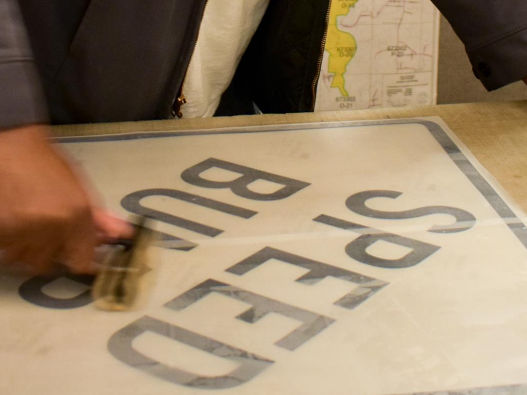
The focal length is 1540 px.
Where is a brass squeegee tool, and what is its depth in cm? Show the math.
Location: (123, 270)
Endpoints: (104, 310), (144, 220)
Span in the image = √((144 - 104)² + (310 - 220)²) = 98 px
Physical span ≈ 9.1 cm
Depth = focal length · physical span / span in the image = 1540 · 9.1 / 98 = 143.0 cm
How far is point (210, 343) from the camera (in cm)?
131.0
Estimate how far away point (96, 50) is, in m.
1.825
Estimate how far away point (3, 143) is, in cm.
141.4
